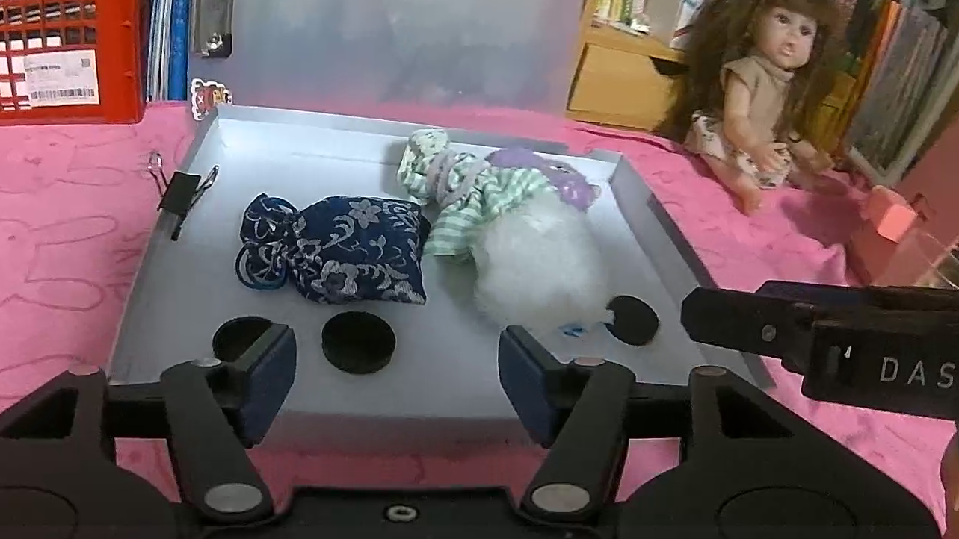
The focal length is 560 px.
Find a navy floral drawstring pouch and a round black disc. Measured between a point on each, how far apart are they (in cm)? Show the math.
Navy floral drawstring pouch: pixel (342, 248), depth ≈ 26.7 cm
Round black disc: pixel (637, 322), depth ≈ 29.2 cm
Offset in the image plane ≈ 16.9 cm
Depth offset = 29.2 − 26.7 = 2.5 cm
Distance = √(offset in the image plane² + depth offset²) = √(16.9² + 2.5²) = 17.1 cm
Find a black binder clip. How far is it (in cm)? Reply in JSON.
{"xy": [180, 191], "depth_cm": 27.6}
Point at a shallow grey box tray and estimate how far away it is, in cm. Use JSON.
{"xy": [438, 396], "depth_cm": 24.1}
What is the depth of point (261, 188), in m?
0.337
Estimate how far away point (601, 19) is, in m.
0.549
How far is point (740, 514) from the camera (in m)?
0.049
